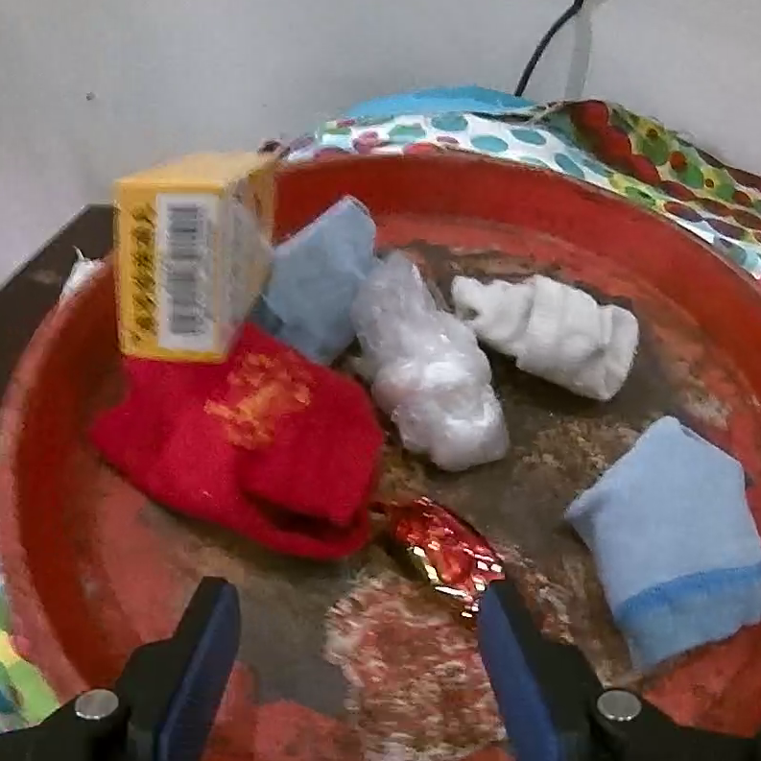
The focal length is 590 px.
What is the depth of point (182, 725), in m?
0.08
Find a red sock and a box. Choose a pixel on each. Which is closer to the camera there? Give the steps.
Red sock: pixel (262, 442), depth ≈ 16.2 cm
Box: pixel (193, 222), depth ≈ 13.9 cm
Depths: 13.9 < 16.2
Closer: box
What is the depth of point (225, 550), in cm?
19.0
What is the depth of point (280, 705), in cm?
15.7
